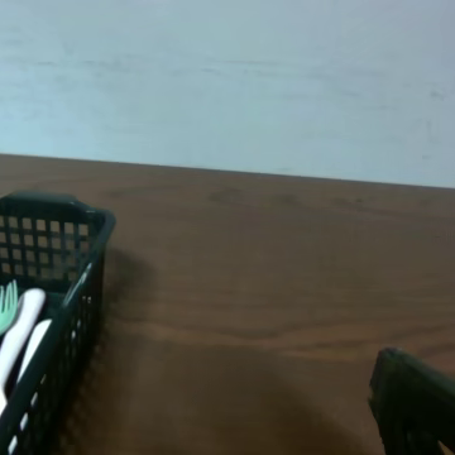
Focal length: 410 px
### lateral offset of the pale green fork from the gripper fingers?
141 mm to the left

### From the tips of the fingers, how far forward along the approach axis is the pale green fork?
208 mm

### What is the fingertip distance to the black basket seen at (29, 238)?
289 mm

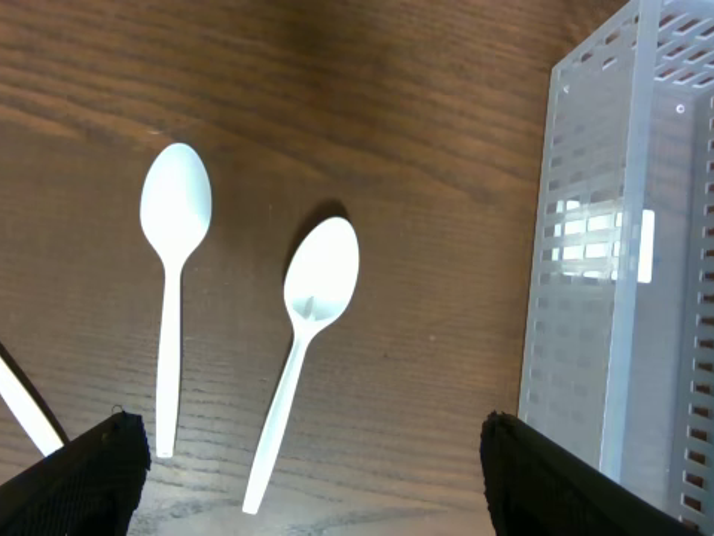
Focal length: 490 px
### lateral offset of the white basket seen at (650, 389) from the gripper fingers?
216 mm to the right

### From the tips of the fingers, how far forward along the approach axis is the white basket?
167 mm

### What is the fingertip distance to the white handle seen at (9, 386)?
221 mm

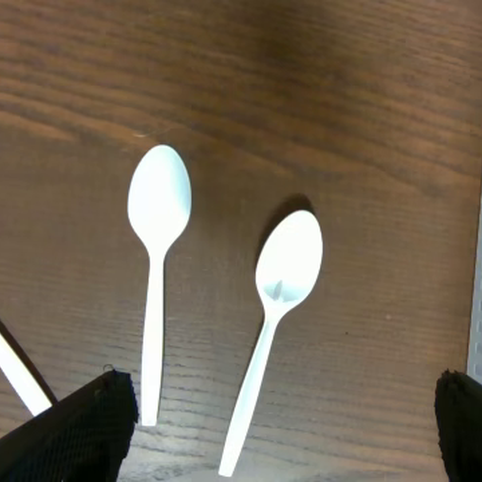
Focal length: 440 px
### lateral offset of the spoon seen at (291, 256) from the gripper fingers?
7 mm to the right

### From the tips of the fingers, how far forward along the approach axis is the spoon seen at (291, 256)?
166 mm

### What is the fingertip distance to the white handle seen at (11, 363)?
224 mm

